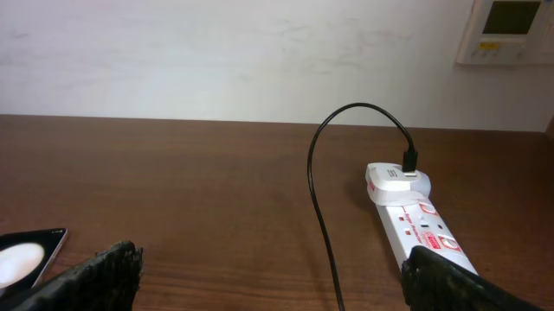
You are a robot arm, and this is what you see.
If I wanted my jaws lined up with the phone, how far would I slide sideways? Answer in a sentence.
Answer:
Measured sideways from the fingers, the position of the phone is 26.2 centimetres to the left.
How far ahead of your fingertips is the phone, counting only the way the gripper faces? Answer in a sentence.
Answer:
Looking down the gripper's axis, the fingertips are behind the phone by 15.4 centimetres.
